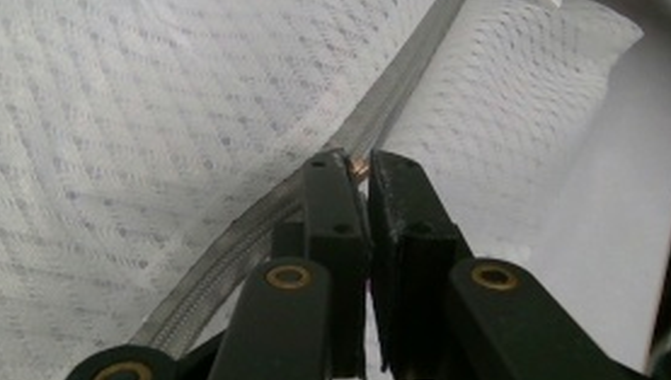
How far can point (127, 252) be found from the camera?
11.1 centimetres

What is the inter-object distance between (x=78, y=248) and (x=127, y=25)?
5.9cm

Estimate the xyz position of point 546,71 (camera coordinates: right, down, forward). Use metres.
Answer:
(0.081, -0.046, 0.208)

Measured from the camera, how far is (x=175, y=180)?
0.429ft

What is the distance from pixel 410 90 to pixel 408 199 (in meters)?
0.097

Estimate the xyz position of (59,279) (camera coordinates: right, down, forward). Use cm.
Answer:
(-6.3, 2.0, 11.6)

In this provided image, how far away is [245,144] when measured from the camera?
0.451ft

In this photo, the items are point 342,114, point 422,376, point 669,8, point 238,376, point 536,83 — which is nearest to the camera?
point 238,376

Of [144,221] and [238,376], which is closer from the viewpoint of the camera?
[238,376]

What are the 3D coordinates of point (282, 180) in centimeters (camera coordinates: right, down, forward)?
(-1.5, -0.3, 14.1)

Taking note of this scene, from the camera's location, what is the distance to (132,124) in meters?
0.130

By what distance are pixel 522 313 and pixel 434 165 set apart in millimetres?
105

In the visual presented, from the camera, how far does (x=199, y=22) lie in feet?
0.479

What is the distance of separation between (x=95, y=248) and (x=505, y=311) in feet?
0.299

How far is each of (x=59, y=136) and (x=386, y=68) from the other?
0.103m

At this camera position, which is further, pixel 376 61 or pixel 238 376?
pixel 376 61

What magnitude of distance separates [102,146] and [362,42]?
8.8 cm

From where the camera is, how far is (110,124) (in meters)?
0.127

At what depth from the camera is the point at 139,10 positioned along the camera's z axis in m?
0.138

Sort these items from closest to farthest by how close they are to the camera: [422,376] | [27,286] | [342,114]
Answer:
[422,376], [27,286], [342,114]

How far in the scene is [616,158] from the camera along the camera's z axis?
239 millimetres

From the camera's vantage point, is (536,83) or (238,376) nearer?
(238,376)

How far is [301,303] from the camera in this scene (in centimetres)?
6.8
